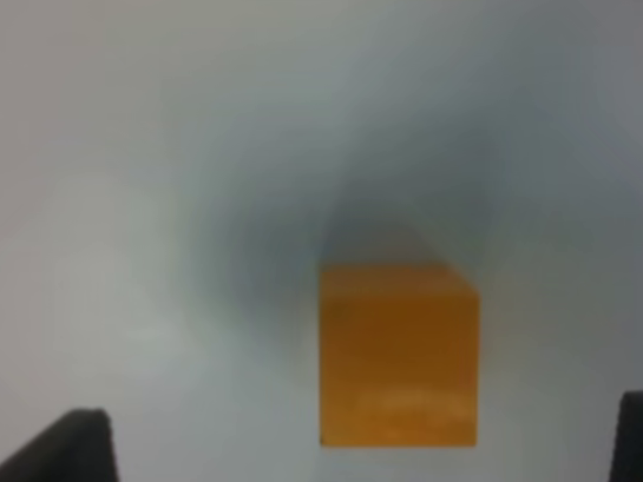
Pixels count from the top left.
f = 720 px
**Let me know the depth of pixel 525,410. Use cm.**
23 centimeters or so.

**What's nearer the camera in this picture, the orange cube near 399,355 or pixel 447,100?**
Should be the orange cube near 399,355.

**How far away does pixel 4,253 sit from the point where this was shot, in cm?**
About 21 centimeters from the camera.

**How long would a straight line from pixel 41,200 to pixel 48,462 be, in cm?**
My estimate is 13 centimeters.

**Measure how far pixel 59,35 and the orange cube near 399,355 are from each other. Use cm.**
About 13 centimeters.

